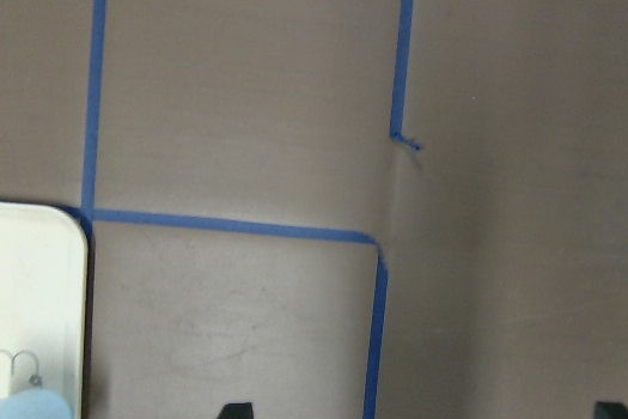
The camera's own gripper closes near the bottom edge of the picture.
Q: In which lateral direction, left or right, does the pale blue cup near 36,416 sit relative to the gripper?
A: Left
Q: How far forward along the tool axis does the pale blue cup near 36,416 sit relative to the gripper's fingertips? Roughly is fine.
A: 23 cm
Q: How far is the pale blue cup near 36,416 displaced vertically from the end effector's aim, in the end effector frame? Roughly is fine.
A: 12 cm down
